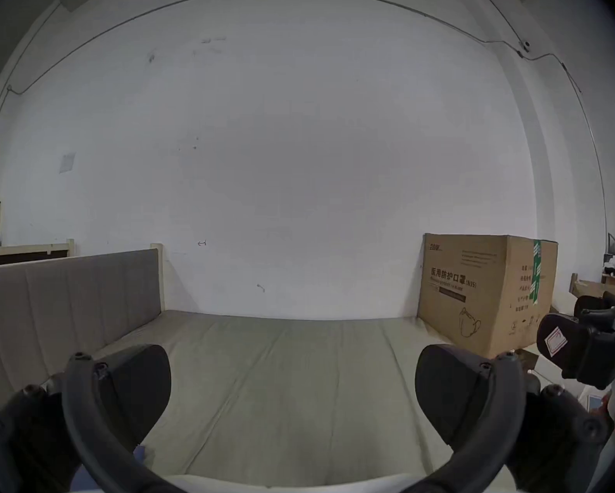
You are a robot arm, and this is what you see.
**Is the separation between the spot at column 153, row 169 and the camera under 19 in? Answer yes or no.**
No

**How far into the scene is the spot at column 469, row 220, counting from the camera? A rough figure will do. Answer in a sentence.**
The photo places the spot at column 469, row 220 at a depth of 48 in.

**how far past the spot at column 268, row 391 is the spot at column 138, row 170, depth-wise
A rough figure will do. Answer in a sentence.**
The offset in depth of the spot at column 138, row 170 relative to the spot at column 268, row 391 is 20 in.

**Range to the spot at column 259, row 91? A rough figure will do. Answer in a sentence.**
The depth of the spot at column 259, row 91 is 43 in.

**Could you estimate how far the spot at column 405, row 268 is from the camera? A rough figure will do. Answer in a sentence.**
The spot at column 405, row 268 appears at a camera distance of 48 in.

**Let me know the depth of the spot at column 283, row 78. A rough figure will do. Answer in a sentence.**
The camera is separated from the spot at column 283, row 78 by 43 in.

